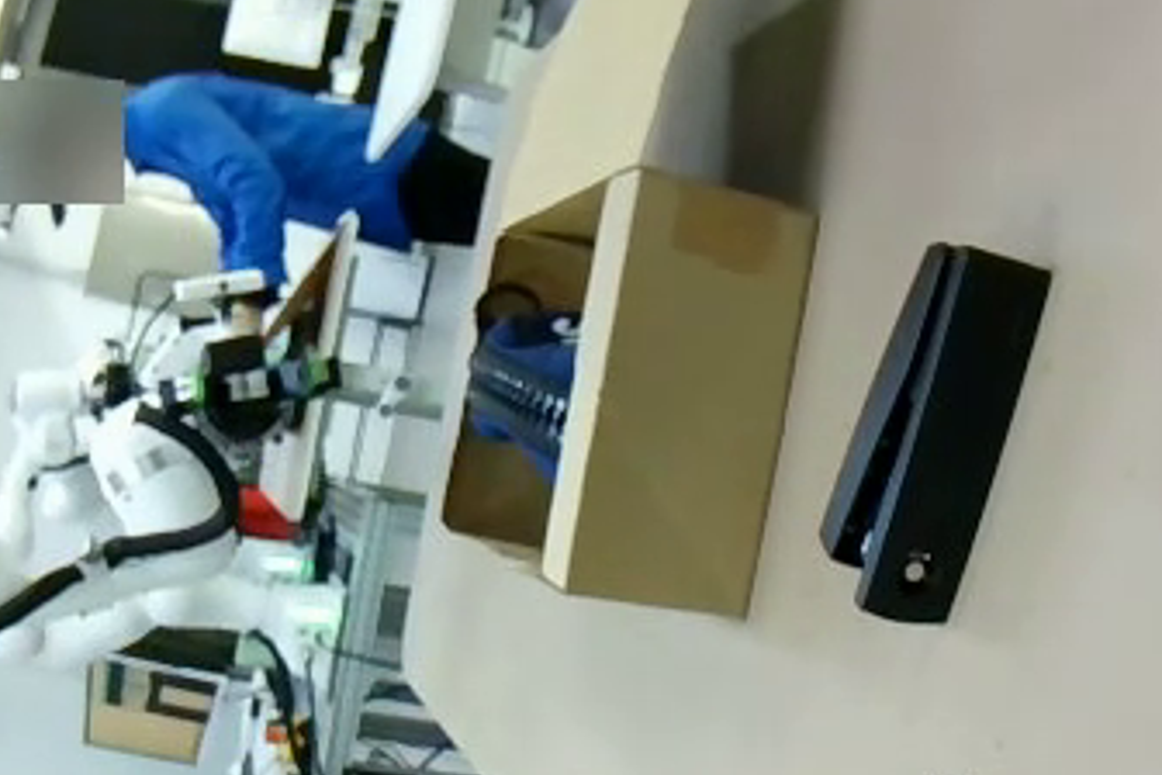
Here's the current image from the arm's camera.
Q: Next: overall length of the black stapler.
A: Best guess, 12.1 cm.
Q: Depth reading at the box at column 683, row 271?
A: I'd say 52.1 cm.
